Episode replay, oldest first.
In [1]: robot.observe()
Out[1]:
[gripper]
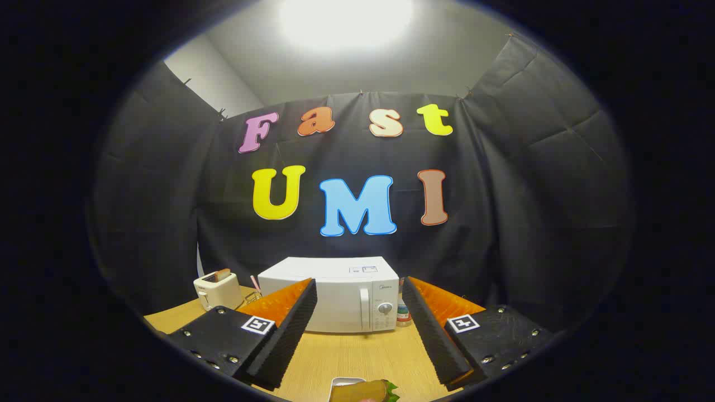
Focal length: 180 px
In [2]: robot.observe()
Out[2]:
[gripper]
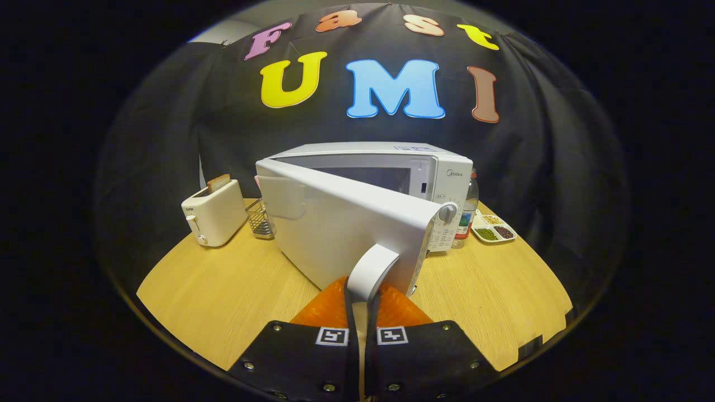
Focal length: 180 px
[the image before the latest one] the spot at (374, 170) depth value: 34.2 inches
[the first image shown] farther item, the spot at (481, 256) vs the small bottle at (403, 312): the spot at (481, 256)
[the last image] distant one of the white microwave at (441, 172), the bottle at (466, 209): the bottle
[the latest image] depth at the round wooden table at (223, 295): 10.1 inches
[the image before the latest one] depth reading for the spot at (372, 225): 32.4 inches
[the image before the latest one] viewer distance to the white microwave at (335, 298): 16.9 inches
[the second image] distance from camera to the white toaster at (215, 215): 15.7 inches
